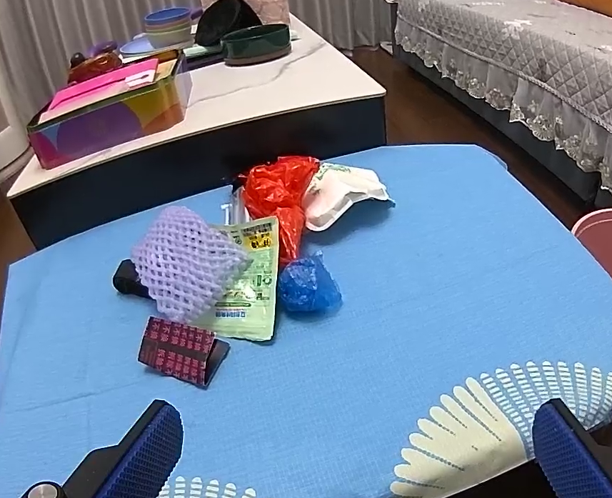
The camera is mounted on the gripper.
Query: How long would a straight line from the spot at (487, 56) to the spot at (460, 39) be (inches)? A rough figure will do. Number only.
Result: 7
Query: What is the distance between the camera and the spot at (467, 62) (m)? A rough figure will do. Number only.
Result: 1.26
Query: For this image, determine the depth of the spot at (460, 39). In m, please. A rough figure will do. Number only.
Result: 1.26
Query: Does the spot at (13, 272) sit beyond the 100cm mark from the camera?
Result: No
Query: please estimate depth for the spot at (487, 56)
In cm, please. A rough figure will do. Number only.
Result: 114
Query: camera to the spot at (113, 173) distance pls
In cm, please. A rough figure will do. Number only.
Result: 58
